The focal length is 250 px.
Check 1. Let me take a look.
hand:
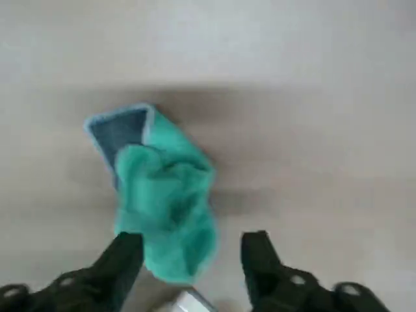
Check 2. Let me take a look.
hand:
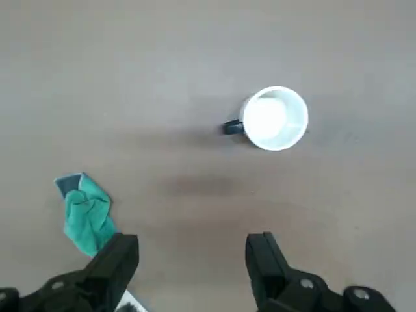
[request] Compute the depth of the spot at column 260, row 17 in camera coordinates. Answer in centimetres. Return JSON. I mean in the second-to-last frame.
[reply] {"estimate_cm": 18.1}
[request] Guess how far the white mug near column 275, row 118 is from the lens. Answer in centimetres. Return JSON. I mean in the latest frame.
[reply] {"estimate_cm": 44.0}
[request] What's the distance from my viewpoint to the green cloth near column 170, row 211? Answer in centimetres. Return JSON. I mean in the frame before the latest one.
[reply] {"estimate_cm": 19.7}
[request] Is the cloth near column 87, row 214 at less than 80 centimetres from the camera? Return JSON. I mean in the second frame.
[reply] {"estimate": true}
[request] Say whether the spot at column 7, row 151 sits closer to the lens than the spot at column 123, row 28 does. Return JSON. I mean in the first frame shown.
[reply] {"estimate": false}
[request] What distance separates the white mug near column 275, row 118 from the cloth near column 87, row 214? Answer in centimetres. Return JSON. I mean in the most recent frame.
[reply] {"estimate_cm": 38.0}
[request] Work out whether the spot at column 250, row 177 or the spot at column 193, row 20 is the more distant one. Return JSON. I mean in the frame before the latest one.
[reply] {"estimate": "spot at column 250, row 177"}
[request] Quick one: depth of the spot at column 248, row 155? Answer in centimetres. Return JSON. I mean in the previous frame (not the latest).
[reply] {"estimate_cm": 21.8}
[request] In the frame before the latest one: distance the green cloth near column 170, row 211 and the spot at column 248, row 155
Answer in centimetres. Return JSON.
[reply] {"estimate_cm": 8.0}
